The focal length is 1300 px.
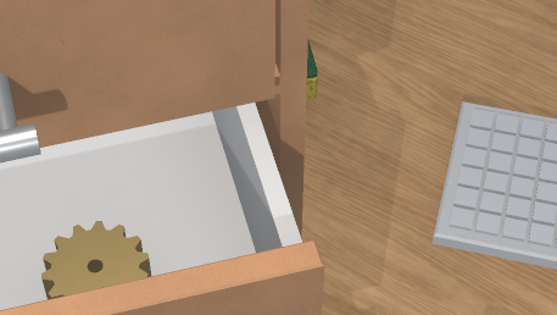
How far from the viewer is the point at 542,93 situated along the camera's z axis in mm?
1045

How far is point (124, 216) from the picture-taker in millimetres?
591

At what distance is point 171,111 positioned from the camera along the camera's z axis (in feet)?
1.622

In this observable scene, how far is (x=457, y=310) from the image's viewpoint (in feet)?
3.032

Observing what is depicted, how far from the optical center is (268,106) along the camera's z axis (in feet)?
1.828

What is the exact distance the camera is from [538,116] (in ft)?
3.321
